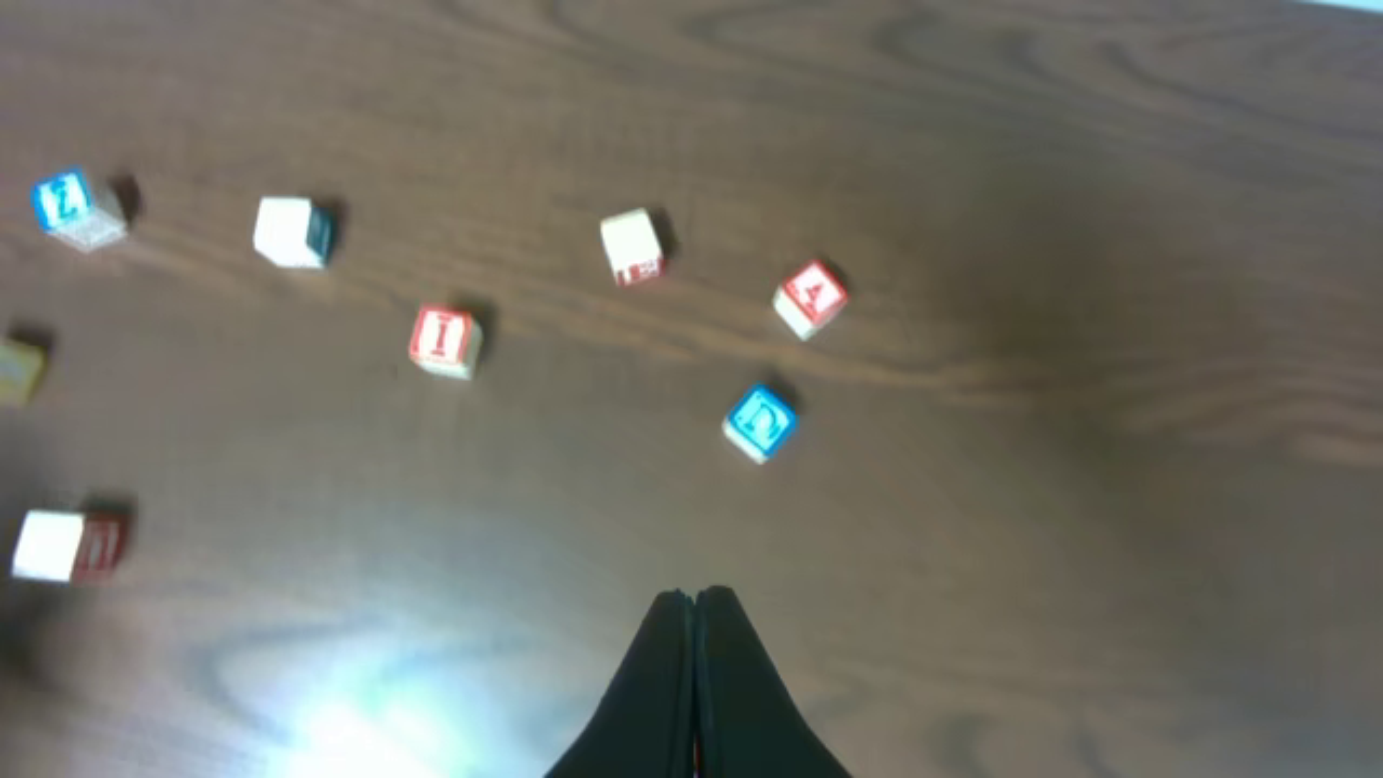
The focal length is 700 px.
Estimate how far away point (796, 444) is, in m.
0.430
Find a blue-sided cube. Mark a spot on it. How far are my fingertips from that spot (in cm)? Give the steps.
Where the fingertips would meet: at (683, 643), depth: about 9.5 cm
Blue-sided cube: at (761, 422), depth: about 40.3 cm
Ahead = object depth - fingertip depth = 40.3 - 9.5 = 30.8 cm
Right of the fingertips: about 4.4 cm
Down from the fingertips: about -1.4 cm
Distance = sqrt(ahead^2 + right^2 + down^2) = sqrt(30.8^2 + 4.4^2 + (-1.4)^2) = 31.1 cm
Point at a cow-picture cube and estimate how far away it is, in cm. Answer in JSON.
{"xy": [78, 212], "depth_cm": 41.7}
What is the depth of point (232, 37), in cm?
47.9
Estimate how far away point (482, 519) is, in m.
0.413
